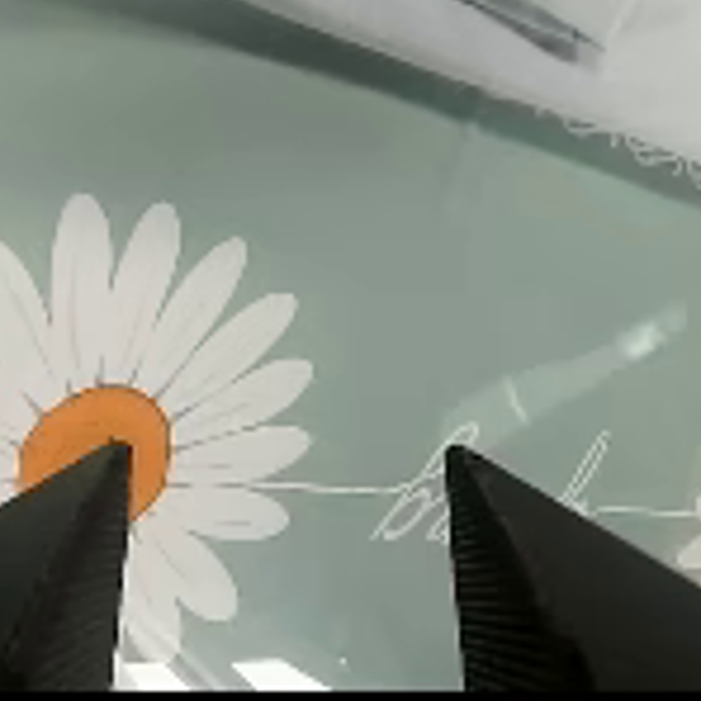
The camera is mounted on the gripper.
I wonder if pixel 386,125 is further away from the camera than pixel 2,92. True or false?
true
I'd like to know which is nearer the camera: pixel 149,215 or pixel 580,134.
pixel 149,215
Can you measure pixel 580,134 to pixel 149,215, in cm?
14.2cm
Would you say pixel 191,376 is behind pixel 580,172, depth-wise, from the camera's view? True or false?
false
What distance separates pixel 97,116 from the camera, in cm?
23.2cm
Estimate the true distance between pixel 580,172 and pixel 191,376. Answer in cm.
13.8cm
